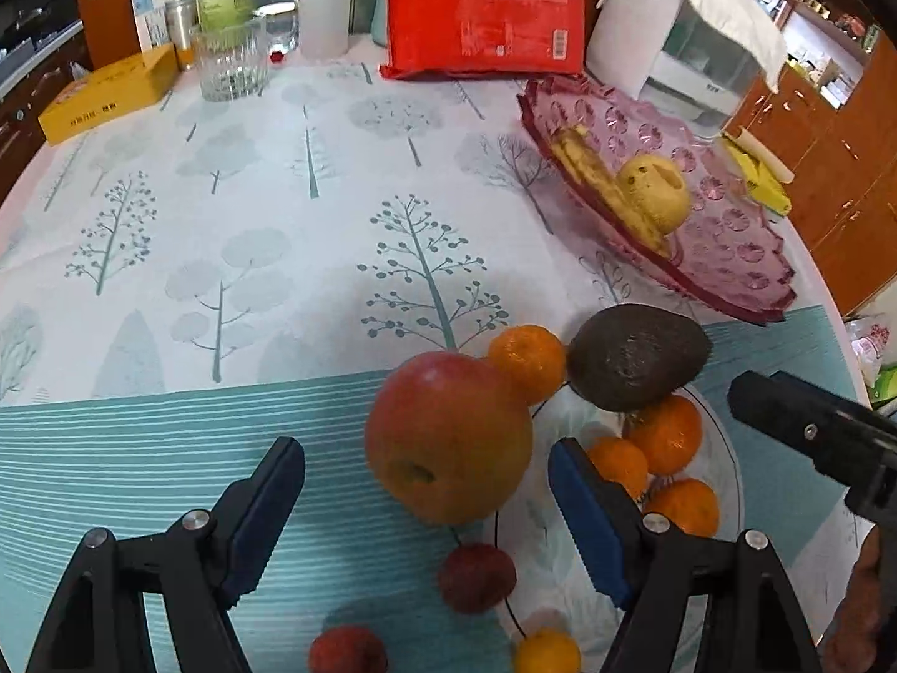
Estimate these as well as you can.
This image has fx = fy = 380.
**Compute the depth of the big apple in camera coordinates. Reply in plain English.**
I'd estimate 126 millimeters.

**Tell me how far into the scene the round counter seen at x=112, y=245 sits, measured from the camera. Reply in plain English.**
Roughly 206 millimeters.

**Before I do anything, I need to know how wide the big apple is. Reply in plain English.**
Probably around 65 millimeters.

